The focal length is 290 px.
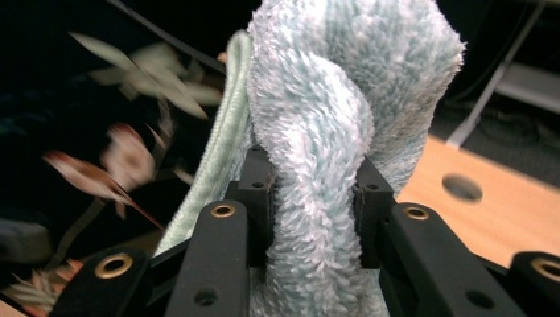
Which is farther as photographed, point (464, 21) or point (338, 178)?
point (464, 21)

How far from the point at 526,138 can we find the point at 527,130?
9.7 cm

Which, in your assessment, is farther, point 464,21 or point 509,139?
point 509,139

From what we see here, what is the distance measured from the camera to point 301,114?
87 mm

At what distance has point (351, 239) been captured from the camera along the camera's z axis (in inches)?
3.10

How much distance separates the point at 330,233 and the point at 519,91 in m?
1.797

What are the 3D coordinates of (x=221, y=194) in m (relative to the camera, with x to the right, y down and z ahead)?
(-0.023, 0.014, 0.111)

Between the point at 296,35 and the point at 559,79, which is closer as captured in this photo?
the point at 296,35

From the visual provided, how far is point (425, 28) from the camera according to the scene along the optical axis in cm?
8.4

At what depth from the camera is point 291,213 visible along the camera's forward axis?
0.263 feet

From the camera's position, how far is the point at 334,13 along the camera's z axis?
3.25 inches

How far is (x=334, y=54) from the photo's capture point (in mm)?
86

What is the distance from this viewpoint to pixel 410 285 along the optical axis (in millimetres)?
63

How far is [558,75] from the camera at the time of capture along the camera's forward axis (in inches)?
50.76

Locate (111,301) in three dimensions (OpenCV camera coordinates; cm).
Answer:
(-2.9, 2.4, 4.8)

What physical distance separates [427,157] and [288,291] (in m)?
0.402

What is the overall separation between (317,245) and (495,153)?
1.729 metres

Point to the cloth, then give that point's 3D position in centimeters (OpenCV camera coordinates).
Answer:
(330, 164), at (1.4, 0.2, 8.1)
